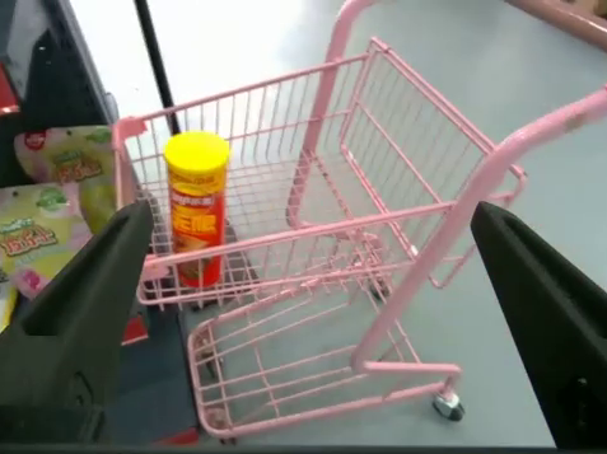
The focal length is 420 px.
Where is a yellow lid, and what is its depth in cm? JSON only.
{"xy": [196, 151], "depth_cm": 44.3}
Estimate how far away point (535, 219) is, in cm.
151.5
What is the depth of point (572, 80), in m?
2.208
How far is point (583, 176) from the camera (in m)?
1.671
